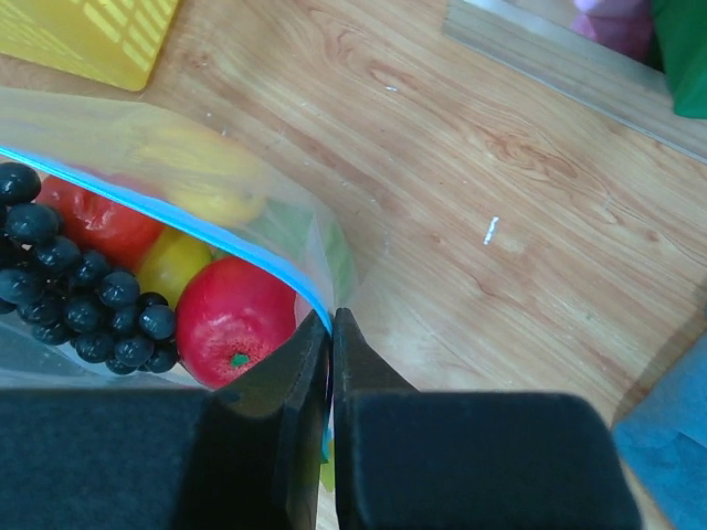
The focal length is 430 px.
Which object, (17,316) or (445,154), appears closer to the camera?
(17,316)

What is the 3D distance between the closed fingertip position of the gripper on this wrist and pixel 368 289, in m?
0.220

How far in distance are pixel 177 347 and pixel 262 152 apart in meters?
0.215

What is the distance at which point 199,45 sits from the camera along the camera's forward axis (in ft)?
1.328

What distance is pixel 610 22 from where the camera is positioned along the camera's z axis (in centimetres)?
33.8

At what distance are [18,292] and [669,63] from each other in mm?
413

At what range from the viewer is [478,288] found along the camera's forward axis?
0.363 metres

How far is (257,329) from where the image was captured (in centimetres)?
21.9

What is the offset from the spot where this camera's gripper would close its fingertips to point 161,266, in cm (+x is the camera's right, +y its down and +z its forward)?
(-9.8, -1.7, 8.7)

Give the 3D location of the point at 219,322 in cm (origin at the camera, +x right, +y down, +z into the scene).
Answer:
(-6.6, 3.1, 21.7)

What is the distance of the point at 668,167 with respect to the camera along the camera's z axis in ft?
1.200

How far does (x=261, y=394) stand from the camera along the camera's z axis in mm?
75

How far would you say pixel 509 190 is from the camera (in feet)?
1.219

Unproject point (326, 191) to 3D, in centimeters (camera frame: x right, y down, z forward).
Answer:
(-2.1, -6.3, 38.1)

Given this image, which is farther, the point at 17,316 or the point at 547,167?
the point at 547,167

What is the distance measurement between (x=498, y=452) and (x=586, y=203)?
392 millimetres

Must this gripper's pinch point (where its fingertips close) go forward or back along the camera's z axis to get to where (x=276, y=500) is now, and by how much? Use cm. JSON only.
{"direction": "back", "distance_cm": 9.0}

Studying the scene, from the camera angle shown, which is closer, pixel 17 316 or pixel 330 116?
pixel 17 316

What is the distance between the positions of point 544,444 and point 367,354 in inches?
2.74

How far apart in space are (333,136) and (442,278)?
0.523ft

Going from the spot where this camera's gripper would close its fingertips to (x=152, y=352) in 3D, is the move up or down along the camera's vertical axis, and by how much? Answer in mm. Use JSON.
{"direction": "down", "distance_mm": 27}

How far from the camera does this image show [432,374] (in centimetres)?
35.7

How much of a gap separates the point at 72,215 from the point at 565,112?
0.384m

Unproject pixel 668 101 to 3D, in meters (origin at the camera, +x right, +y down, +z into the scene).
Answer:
(0.244, -0.124, 0.326)

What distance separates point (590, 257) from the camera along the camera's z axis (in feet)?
1.183
